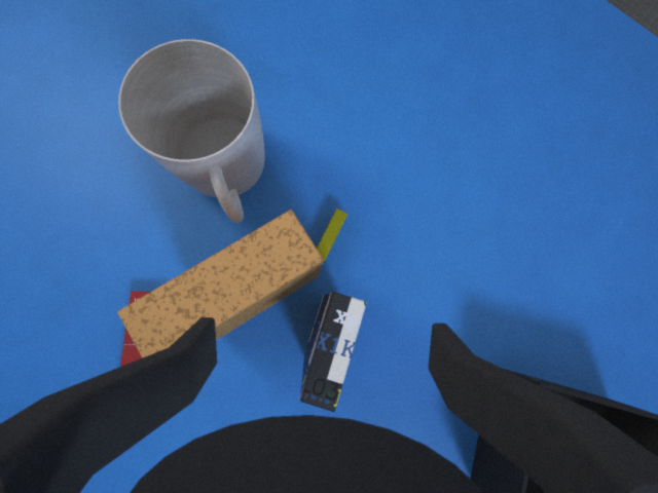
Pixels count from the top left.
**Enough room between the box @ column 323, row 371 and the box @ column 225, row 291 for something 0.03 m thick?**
No

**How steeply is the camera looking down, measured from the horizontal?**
81°

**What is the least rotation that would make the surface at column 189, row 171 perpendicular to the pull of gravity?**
89°

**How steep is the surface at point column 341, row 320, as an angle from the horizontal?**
0°

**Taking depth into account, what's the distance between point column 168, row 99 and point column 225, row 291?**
0.21 m

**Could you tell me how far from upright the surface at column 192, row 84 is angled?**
3°

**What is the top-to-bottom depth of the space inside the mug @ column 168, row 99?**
0.11 m

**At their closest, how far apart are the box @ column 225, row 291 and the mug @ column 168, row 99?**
0.04 m

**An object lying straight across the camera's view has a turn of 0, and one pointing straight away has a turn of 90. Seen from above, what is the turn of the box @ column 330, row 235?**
64°

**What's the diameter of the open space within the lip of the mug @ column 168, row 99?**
0.10 m

